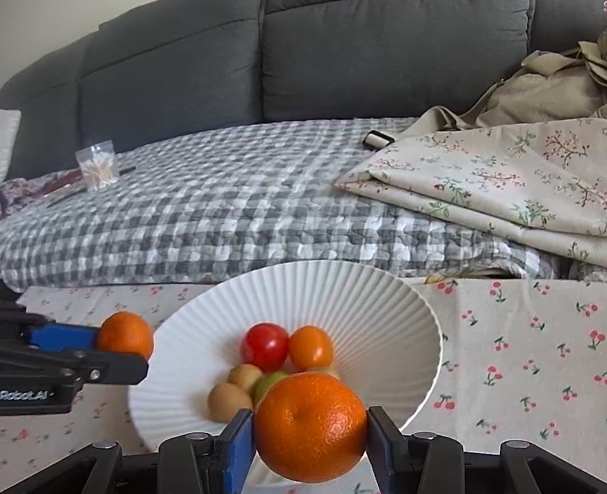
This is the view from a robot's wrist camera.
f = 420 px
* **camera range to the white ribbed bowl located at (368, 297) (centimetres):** 32
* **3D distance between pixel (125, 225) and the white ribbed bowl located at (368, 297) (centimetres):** 34
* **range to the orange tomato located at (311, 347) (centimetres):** 28
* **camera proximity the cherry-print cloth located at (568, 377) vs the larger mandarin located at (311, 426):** larger mandarin
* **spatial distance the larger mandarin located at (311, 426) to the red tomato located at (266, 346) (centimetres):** 18
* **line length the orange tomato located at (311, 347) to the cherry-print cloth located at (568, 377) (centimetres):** 18
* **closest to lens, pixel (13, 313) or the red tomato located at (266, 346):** pixel (13, 313)
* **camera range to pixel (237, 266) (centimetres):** 42
